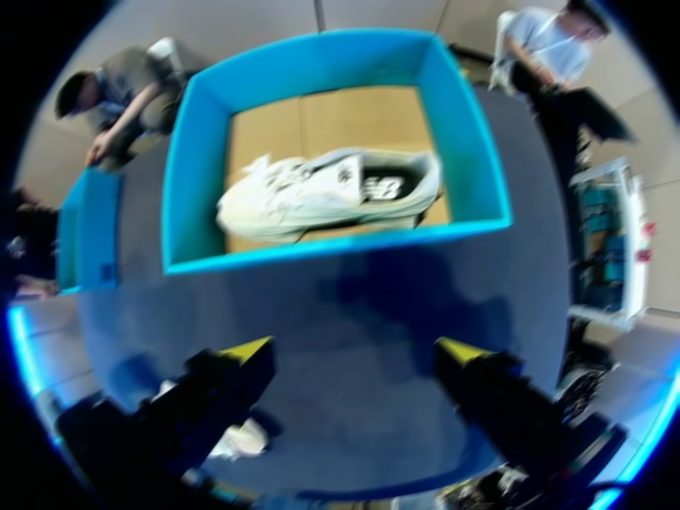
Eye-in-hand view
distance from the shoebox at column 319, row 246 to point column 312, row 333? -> 18.9 centimetres.
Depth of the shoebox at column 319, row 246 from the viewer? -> 18.2 centimetres.
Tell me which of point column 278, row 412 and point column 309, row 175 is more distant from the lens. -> Point column 278, row 412.
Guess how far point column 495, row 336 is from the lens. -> 32.3 centimetres.
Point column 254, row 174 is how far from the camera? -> 24.9 centimetres.
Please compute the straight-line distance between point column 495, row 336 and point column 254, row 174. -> 45.3 centimetres.
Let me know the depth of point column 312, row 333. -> 32.3 centimetres.
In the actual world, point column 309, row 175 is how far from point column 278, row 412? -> 39.5 centimetres.
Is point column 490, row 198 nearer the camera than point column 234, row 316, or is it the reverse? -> Point column 490, row 198.
